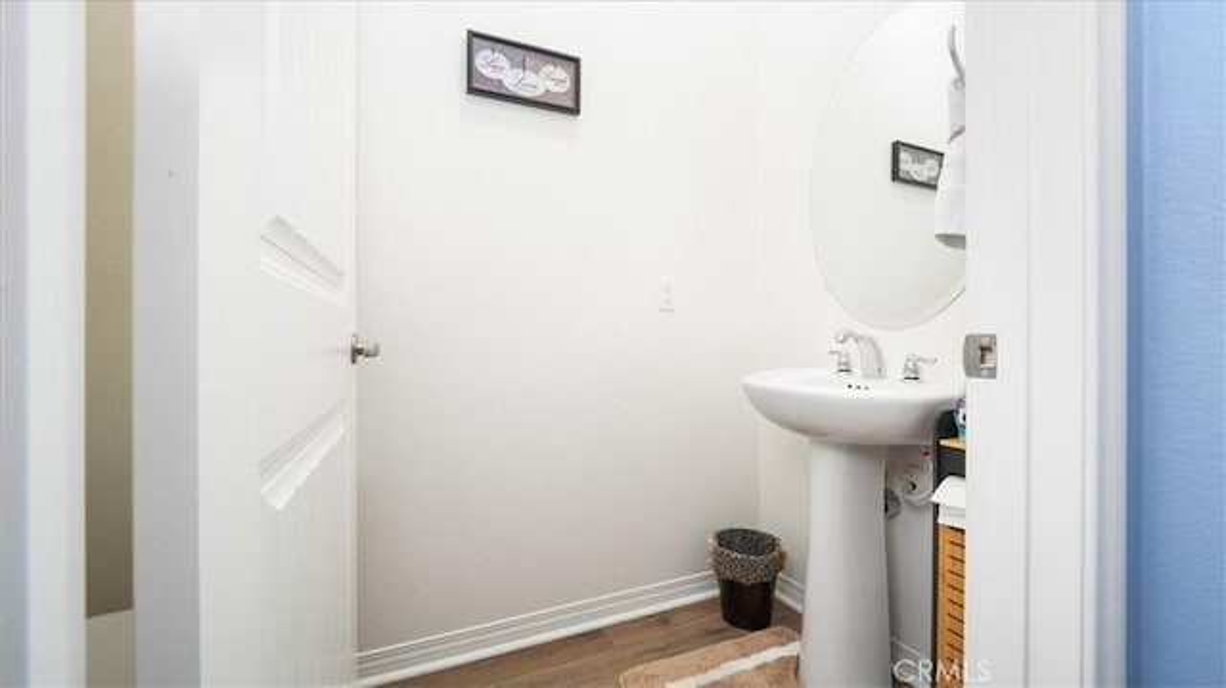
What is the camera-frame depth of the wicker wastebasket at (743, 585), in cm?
158.1
